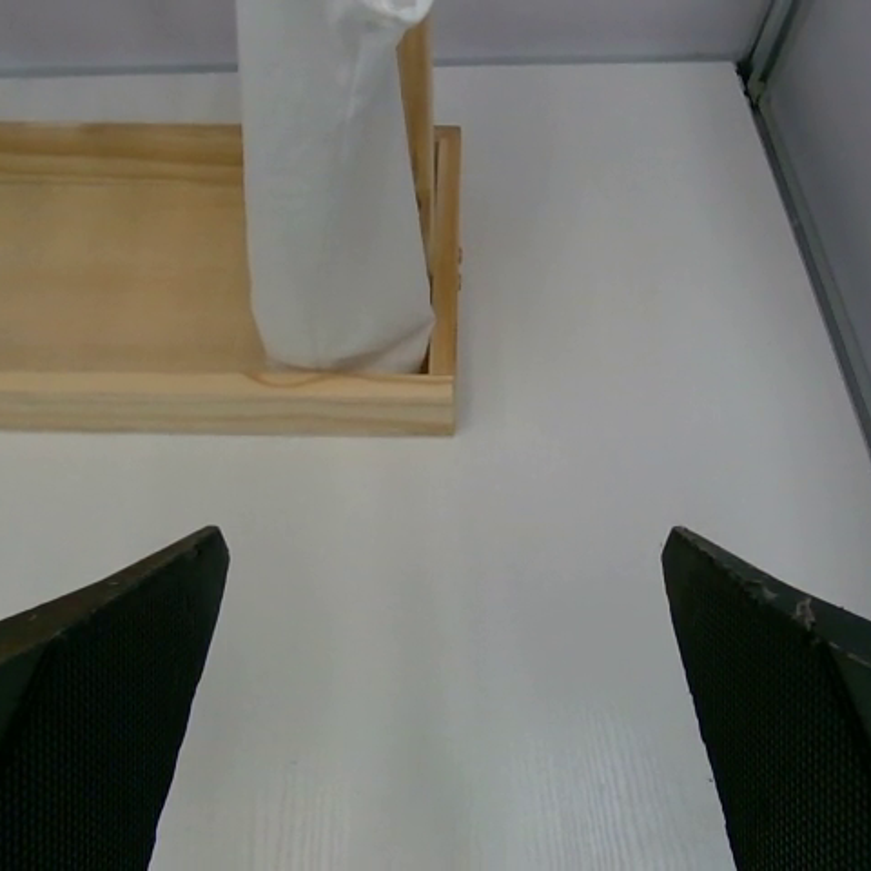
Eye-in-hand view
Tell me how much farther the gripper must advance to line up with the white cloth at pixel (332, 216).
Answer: about 0.179 m
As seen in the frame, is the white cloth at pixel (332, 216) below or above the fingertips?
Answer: above
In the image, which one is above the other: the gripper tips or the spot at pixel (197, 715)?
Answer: the gripper tips
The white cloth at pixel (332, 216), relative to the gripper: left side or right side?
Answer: left
